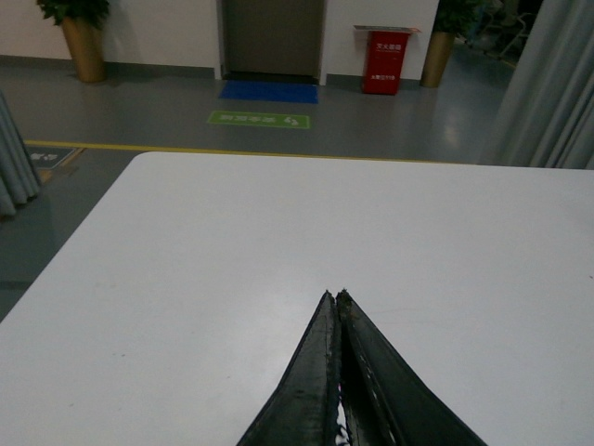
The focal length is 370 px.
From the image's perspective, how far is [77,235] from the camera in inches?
17.52

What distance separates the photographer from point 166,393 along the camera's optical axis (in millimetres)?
279

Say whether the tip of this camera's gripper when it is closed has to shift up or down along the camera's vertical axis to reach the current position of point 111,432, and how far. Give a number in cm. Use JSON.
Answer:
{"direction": "down", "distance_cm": 12.0}

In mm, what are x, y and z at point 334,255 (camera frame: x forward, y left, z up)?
(435, -44, -31)

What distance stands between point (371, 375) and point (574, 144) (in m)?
1.529

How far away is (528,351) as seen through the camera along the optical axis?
0.330m

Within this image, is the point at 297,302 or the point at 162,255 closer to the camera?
the point at 297,302

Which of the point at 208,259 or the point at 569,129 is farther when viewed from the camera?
the point at 569,129

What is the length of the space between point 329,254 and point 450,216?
0.206 m

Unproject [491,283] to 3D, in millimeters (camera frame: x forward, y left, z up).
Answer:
(407, -215, -61)

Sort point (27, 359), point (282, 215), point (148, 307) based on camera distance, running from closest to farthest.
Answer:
point (27, 359), point (148, 307), point (282, 215)

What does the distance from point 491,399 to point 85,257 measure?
42.0 centimetres

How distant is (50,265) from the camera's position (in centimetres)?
39.7

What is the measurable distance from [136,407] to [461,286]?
0.330 metres

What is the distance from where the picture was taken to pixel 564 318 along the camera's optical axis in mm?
368

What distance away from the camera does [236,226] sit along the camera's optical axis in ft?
1.565

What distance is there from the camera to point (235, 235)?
0.459 m

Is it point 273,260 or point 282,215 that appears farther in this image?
point 282,215

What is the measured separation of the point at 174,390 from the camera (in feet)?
0.922

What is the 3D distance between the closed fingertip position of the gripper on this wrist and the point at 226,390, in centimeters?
21.8

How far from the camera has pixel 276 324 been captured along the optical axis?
13.44 inches

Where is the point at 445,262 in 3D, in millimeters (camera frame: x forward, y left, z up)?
(434, -174, -40)

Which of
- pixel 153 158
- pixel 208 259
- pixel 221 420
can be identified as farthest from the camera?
pixel 153 158

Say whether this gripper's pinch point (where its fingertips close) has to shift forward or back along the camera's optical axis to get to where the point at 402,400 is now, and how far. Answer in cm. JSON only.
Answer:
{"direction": "back", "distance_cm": 3.8}

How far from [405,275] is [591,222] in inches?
13.19

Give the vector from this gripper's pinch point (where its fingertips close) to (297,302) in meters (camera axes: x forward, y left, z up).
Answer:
(0.266, 0.008, -0.052)

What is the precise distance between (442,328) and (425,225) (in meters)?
0.186
